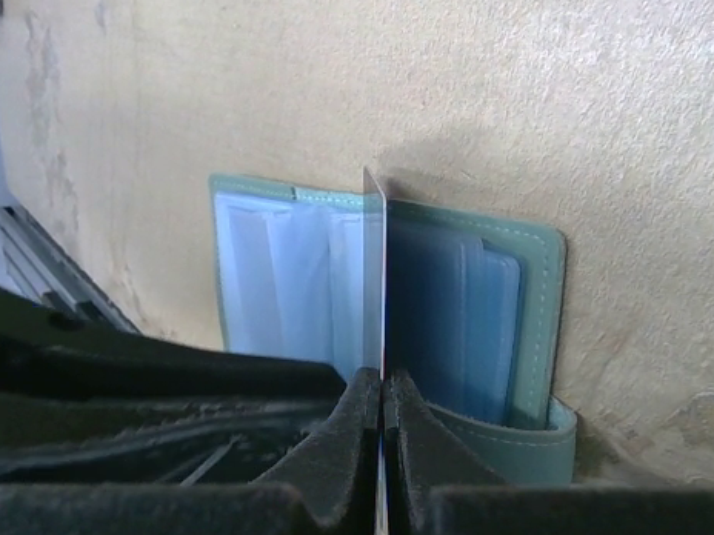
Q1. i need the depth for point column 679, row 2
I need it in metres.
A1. ~0.108 metres

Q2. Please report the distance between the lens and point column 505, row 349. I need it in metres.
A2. ~0.147 metres

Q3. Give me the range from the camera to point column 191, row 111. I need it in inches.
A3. ~10.7 inches

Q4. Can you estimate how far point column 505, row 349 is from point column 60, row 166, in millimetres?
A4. ~416 millimetres

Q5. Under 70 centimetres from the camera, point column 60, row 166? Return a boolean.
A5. true

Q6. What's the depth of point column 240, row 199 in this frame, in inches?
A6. ~9.1 inches

